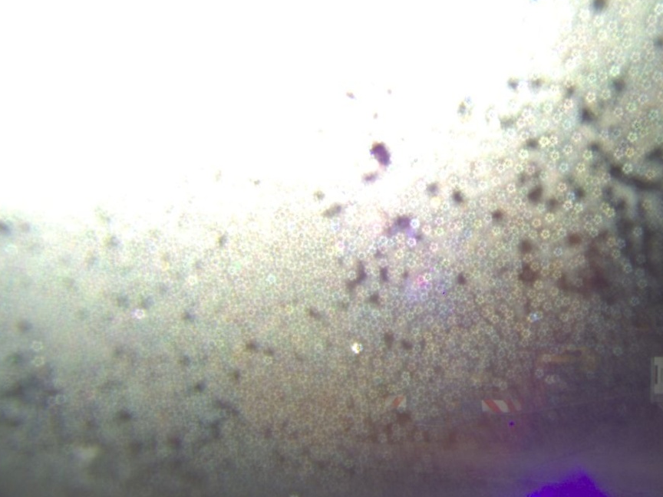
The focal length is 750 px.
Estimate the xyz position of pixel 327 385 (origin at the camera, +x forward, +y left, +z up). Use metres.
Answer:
(11.11, 0.05, -1.92)

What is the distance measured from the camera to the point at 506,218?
19767 mm

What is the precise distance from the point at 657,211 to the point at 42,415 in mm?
13860

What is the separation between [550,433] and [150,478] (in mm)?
5473

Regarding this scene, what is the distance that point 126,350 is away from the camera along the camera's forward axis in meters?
20.1

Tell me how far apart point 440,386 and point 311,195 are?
7818 millimetres

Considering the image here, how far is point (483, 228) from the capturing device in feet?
68.7

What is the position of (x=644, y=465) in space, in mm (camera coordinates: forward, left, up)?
(7601, -3392, -2255)

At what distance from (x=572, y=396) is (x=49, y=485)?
6.24 metres

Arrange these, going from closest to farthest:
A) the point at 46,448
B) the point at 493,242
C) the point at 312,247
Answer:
the point at 46,448 → the point at 493,242 → the point at 312,247

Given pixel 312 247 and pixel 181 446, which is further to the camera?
pixel 312 247

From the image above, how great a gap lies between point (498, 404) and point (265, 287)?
22.9m

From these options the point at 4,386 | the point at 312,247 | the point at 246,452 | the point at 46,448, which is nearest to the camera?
the point at 246,452

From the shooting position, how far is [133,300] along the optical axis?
904 inches

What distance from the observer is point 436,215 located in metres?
20.3

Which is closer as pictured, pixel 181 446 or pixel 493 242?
pixel 181 446

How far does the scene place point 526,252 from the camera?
912 inches

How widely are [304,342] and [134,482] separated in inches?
145

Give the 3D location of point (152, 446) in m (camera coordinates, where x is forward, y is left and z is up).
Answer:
(10.65, 2.41, -2.61)

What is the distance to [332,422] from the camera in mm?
11230

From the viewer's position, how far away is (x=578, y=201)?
17620 millimetres

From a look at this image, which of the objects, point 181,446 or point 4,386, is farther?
point 4,386

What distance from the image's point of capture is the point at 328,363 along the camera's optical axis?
36.8ft
